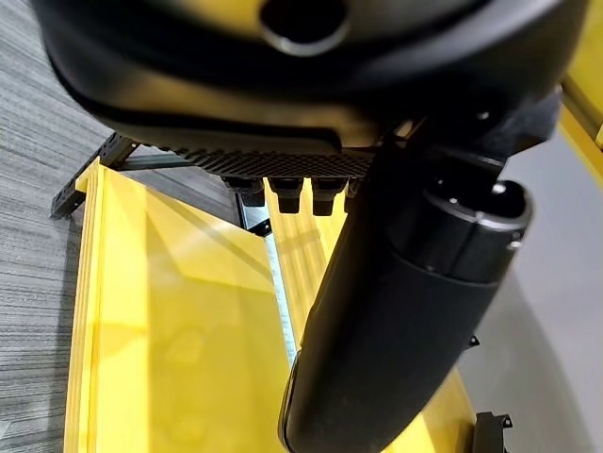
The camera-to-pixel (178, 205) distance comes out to 62.2 cm.
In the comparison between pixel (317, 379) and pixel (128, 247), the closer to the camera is pixel (317, 379).
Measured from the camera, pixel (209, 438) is 46.6 cm away.
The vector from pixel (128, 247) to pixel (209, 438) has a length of 34.3 cm.
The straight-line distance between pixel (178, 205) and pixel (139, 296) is 22.6 cm.
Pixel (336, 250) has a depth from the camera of 7.3 cm.
